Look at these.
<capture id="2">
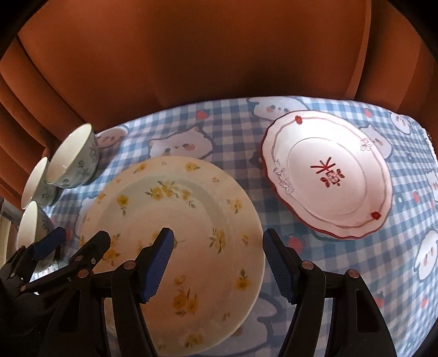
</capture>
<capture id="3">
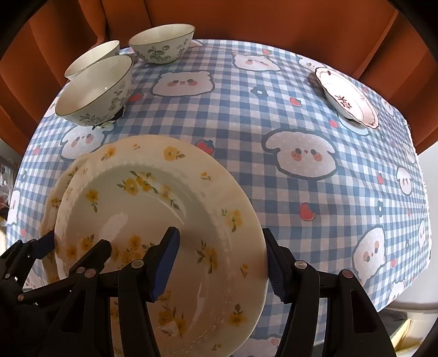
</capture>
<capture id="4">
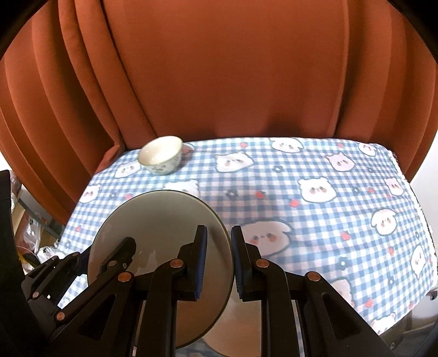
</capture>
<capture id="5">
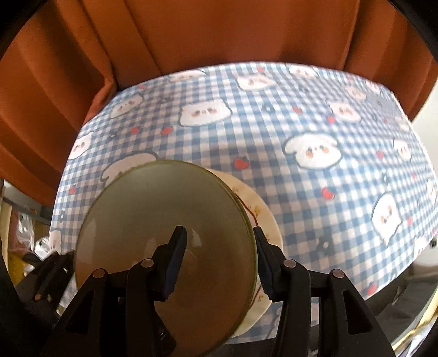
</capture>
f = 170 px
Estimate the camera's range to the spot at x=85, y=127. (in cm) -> ~35.0 cm
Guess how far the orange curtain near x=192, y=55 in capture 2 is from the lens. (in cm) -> ~19.9 cm
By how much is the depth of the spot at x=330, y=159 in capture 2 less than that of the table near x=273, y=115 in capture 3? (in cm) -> 4.0 cm
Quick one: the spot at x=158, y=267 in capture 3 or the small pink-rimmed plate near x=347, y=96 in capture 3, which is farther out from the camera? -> the small pink-rimmed plate near x=347, y=96 in capture 3
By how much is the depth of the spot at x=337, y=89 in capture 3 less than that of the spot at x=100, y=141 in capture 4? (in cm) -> 27.8 cm
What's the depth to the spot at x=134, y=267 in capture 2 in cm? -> ~7.1 cm
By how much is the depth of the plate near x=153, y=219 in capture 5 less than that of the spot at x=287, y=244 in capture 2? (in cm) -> 2.6 cm
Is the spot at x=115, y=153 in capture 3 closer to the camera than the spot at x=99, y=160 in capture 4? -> yes
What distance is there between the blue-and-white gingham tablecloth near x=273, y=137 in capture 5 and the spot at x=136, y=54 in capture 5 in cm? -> ~40.6 cm
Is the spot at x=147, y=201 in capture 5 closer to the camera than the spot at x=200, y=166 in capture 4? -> yes
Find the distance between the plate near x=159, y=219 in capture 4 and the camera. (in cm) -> ~13.3 cm
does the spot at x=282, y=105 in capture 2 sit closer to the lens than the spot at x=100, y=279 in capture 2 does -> no
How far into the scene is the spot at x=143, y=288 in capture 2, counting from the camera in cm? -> ~6.3 cm
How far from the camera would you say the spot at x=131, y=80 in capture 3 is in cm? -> ~23.8 cm
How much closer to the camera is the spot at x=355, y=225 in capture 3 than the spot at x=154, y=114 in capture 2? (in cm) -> 11.6 cm
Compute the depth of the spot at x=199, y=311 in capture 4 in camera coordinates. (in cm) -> ~9.6 cm
